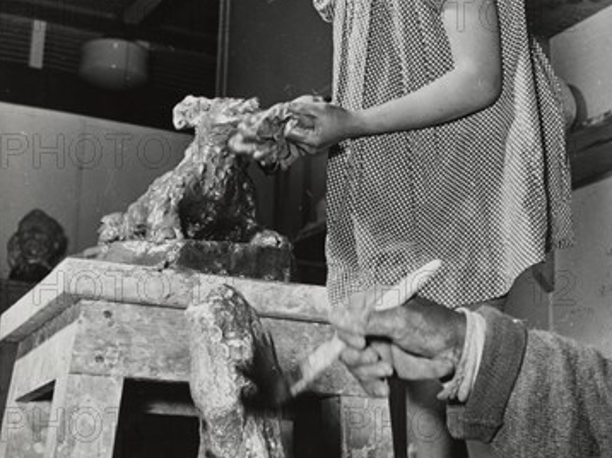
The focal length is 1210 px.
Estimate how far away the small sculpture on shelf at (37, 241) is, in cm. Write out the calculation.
Edge pixels: (35, 208), (35, 283)
Real size ≈ 24.1 cm
Size in pixels = 283 - 208 = 75 px
Depth = focal length * real size / size in pixels = 1210 * 24.1 / 75 = 388.8 cm
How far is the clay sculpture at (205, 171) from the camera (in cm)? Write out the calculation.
Edge pixels: (97, 239), (285, 240)
Real size ≈ 27.3 cm
Size in pixels = sqrt((285 - 97)^2 + (240 - 239)^2) = 188 px
Depth = focal length * real size / size in pixels = 1210 * 27.3 / 188 = 175.7 cm
